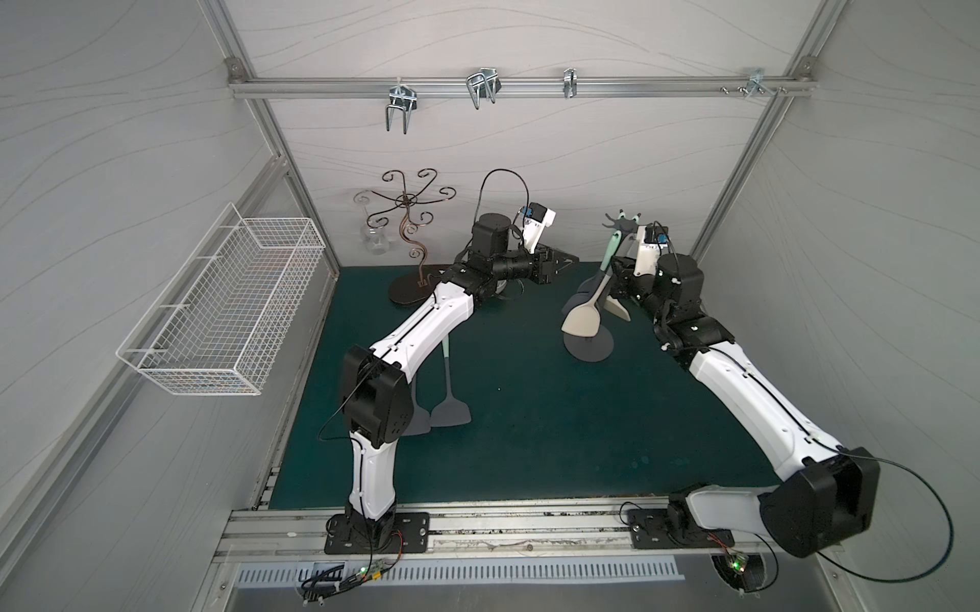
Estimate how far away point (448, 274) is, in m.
0.64
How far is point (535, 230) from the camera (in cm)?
71.5
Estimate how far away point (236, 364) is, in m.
0.54
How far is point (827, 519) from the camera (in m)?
0.41
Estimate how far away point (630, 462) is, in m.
0.84
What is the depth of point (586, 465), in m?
0.84
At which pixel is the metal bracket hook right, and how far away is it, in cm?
(756, 77), 78.0 cm
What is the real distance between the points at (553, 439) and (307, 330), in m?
0.77
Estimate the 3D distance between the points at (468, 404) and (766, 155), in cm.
96.9
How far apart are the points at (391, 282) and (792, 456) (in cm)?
101.6
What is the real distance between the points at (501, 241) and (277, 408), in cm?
72.8
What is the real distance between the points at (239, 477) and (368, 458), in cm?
44.8
